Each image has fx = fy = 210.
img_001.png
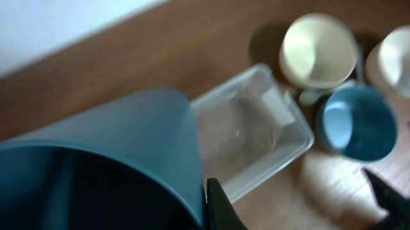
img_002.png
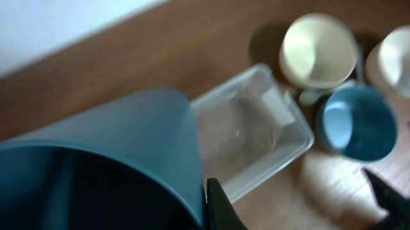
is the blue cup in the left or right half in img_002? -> Right
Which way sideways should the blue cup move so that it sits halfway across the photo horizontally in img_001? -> Left
